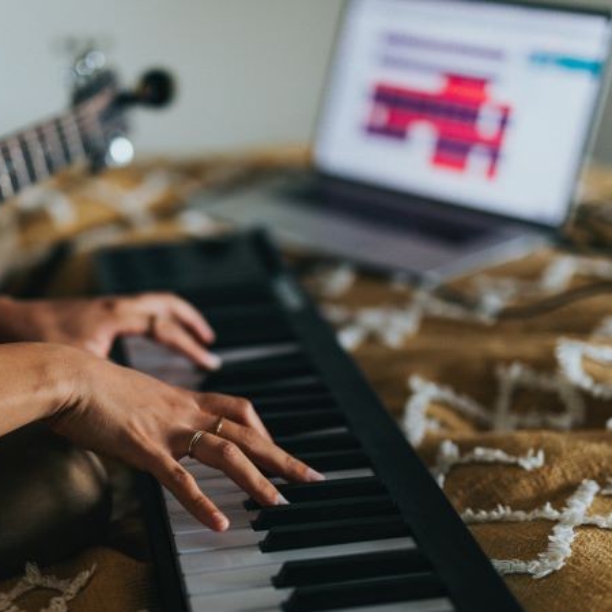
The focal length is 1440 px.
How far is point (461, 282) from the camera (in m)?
1.349
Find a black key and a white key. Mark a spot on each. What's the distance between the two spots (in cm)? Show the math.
Black key: pixel (351, 567), depth ≈ 84.0 cm
White key: pixel (282, 556), depth ≈ 85.5 cm
Gap across the image ≈ 3.9 cm
Depth gap = 85.5 - 84.0 = 1.5 cm
Distance = √(gap across the image² + depth gap²) = √(3.9² + 1.5²) = 4.2 cm
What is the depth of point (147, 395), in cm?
93.7
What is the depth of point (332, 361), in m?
1.103
